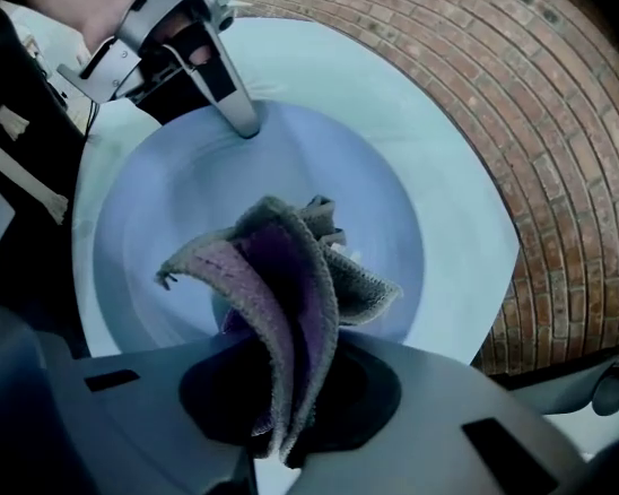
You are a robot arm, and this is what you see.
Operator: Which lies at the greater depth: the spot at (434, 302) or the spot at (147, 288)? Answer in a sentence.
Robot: Seen from the camera, of the spot at (434, 302) and the spot at (147, 288) the further one is the spot at (434, 302).
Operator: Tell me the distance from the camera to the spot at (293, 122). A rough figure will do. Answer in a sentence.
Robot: Relative to the camera, the spot at (293, 122) sits at a depth of 5 in.
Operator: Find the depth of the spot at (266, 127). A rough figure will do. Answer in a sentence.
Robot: From the viewpoint of this photo, the spot at (266, 127) is 5 in away.
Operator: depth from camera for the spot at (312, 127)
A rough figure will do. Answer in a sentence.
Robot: The spot at (312, 127) appears at a camera distance of 5 in.
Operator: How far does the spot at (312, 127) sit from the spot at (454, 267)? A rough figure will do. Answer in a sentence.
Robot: The estimated distance from the spot at (312, 127) to the spot at (454, 267) is 9 in.
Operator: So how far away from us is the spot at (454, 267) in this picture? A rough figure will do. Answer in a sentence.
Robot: The spot at (454, 267) lies at roughly 7 in from the camera.
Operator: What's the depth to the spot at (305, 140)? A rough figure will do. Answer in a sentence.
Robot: The camera sees the spot at (305, 140) at a depth of 6 in.
